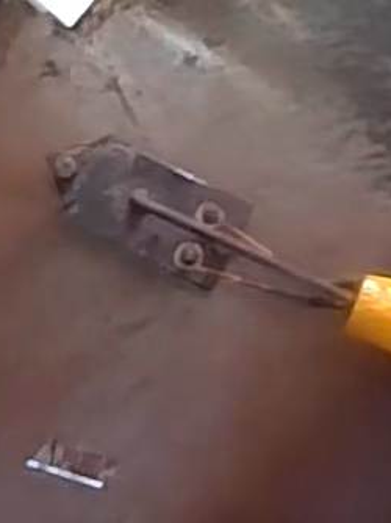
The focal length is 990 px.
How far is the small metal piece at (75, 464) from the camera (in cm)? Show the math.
Endpoints: (34, 452), (113, 476)
Actual size ≈ 4.6 cm
Apparent size = √((113 − 34)² + (476 − 452)²) = 83 px
Depth = focal length × actual size / apparent size = 990 × 4.6 / 83 = 54.9 cm
